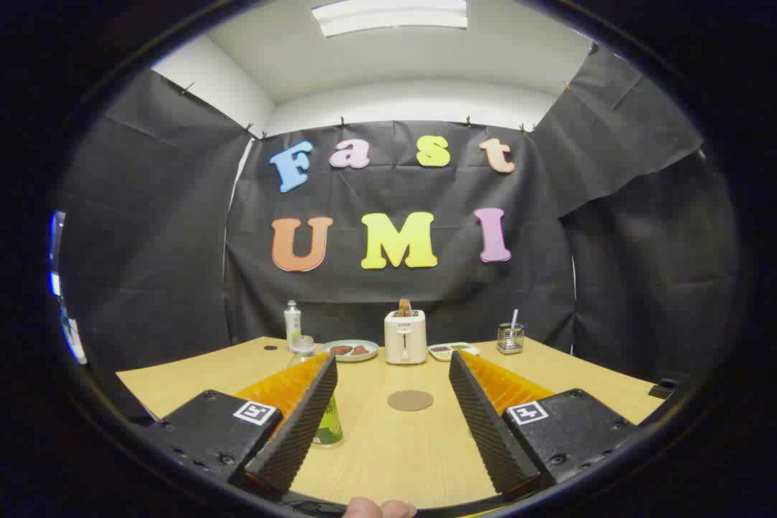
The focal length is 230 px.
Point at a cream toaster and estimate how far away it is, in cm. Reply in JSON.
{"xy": [405, 337], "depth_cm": 63.1}
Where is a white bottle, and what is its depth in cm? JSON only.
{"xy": [292, 323], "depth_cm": 71.0}
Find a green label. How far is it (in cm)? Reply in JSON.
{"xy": [328, 426], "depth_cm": 21.8}
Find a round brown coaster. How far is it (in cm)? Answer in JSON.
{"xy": [411, 400], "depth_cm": 39.5}
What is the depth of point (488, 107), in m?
1.18
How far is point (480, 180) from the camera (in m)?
1.06
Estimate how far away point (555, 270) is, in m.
0.97
